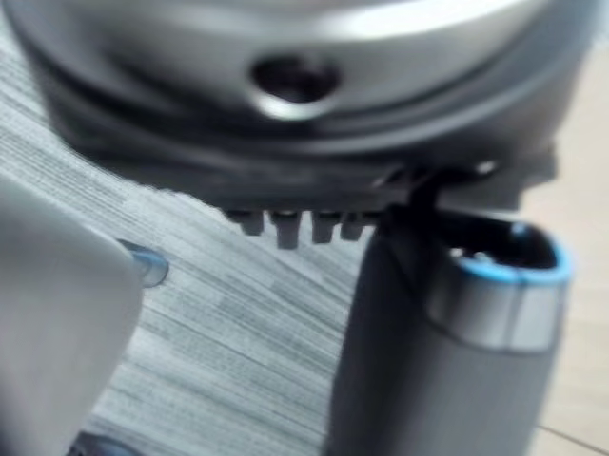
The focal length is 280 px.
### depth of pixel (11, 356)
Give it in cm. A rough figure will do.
14cm

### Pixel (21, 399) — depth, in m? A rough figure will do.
0.15m

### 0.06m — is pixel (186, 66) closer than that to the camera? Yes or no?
Yes

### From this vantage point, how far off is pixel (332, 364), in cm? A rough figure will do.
61cm

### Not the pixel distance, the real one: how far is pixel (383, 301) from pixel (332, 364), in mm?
612mm

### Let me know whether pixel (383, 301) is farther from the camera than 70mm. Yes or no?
No

